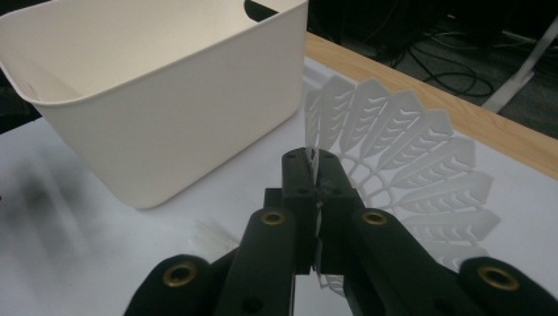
Please report the distance between the lens and the white shuttlecock located at <400, 163>. No need to be exact. Answer: About 158 mm from the camera.
Nearer to camera: the spot at <498, 33>, or the spot at <163, 248>? Answer: Pretty sure it's the spot at <163, 248>.
How far does the spot at <196, 96> lie from the point of view of this shot? No need to be exact. Answer: Approximately 236 mm.
What's the depth to the spot at <244, 95>? No need to be exact. Answer: Maybe 275 mm.
How far does the camera sit from the spot at <441, 41>? No need to be exact. Answer: The camera is 1684 mm from the spot at <441, 41>.
The spot at <83, 112> closer than 290 mm to the lens? Answer: yes
